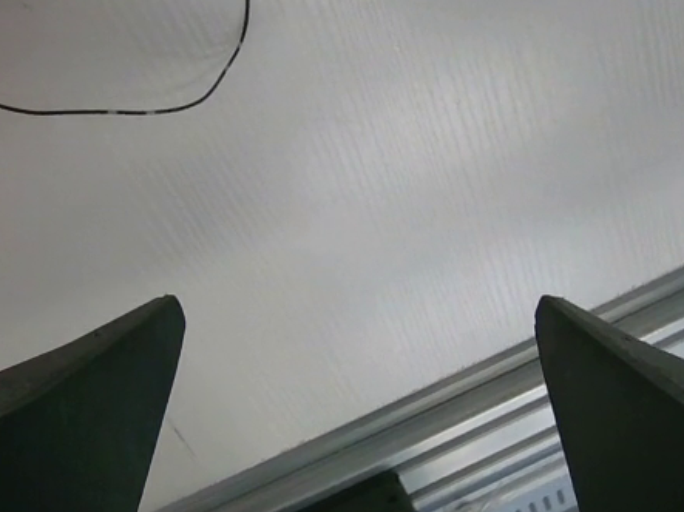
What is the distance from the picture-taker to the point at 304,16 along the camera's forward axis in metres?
0.250

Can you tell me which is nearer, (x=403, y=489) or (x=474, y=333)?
(x=474, y=333)

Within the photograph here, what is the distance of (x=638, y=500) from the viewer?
0.094 m

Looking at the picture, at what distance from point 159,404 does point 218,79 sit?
16.0 centimetres

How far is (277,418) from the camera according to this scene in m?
0.348

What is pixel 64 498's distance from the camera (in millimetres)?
95

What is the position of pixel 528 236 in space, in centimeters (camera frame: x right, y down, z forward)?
(10.2, -1.1, 32.6)

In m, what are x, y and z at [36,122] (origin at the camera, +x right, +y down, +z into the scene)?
(-0.124, -0.054, 0.248)

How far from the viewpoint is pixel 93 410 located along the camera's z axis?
104 mm

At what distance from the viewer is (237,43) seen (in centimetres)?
24.9

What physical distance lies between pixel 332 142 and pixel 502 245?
0.369 feet

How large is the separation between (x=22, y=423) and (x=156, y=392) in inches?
2.04

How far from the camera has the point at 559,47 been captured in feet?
0.914

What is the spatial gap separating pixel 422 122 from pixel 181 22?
114mm

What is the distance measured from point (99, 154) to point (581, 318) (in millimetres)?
212

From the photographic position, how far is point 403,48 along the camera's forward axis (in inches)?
10.40

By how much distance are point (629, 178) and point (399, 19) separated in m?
0.158

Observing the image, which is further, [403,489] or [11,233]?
[403,489]

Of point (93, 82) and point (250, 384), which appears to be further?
point (250, 384)

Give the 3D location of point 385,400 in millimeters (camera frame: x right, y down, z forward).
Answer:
(26, 85, 359)

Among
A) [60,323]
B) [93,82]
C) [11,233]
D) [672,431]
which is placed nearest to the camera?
[672,431]

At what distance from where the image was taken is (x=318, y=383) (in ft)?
1.121

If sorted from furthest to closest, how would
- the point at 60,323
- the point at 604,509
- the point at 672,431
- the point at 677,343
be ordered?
the point at 677,343
the point at 60,323
the point at 604,509
the point at 672,431
